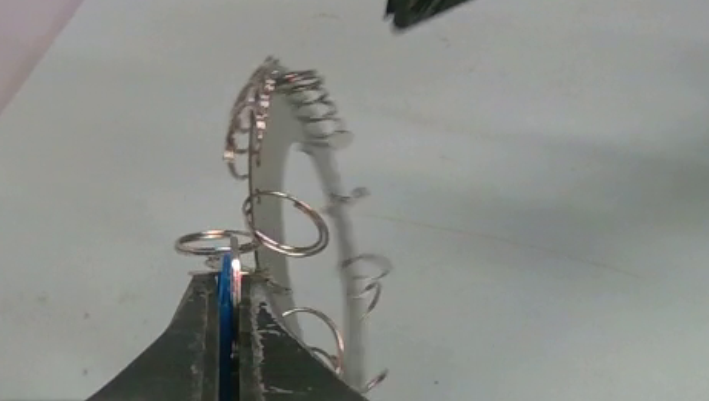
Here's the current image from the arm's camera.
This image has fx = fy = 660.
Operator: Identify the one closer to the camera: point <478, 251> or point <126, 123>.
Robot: point <478, 251>
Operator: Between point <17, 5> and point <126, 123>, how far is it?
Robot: 201 millimetres
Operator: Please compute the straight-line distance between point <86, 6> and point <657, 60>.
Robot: 567 millimetres
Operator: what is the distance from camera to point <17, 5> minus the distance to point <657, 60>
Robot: 142 millimetres
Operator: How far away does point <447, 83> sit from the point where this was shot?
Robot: 539 millimetres
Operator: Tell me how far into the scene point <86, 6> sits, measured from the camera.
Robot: 714 millimetres
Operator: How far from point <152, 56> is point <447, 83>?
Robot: 296 millimetres
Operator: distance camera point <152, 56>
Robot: 642 millimetres
